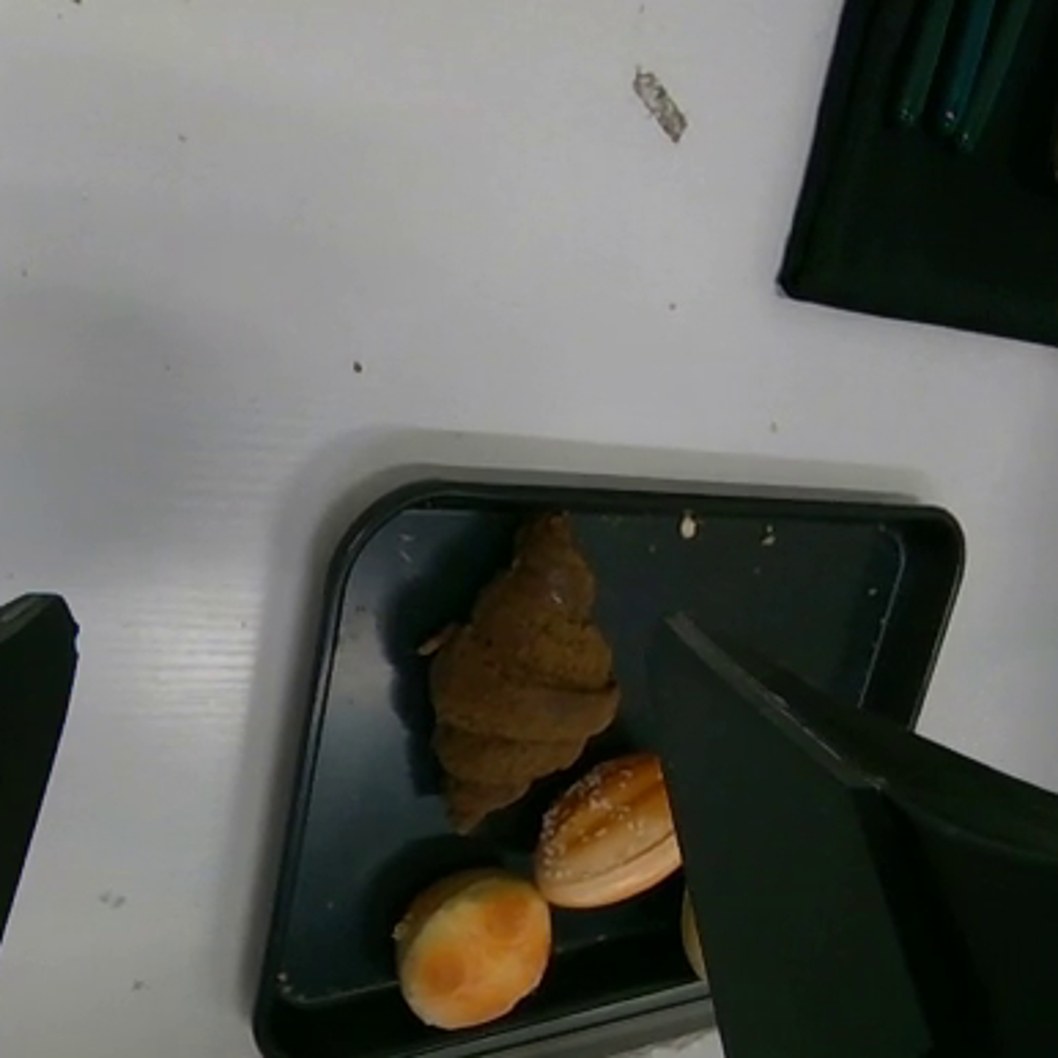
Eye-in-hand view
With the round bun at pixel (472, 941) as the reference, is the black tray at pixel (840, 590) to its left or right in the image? Right
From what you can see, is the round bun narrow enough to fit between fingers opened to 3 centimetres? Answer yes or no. No
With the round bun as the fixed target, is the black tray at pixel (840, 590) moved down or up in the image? Down
